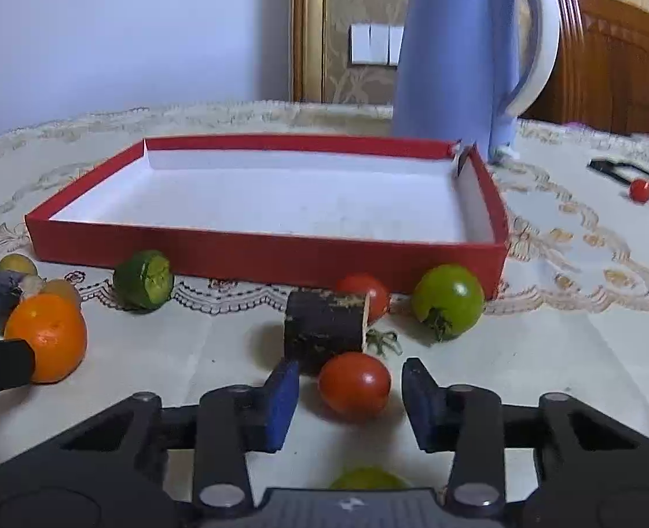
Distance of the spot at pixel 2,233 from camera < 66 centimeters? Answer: Yes
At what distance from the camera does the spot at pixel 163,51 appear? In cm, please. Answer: Depth: 91.4 centimeters.
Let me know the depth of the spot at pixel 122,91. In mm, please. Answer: Around 946 millimeters.
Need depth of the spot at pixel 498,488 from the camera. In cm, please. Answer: Maybe 5.6 centimeters.
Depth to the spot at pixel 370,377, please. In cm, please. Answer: Approximately 15.3 centimeters.
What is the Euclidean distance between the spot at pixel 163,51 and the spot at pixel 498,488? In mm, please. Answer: Looks like 1103 millimeters.
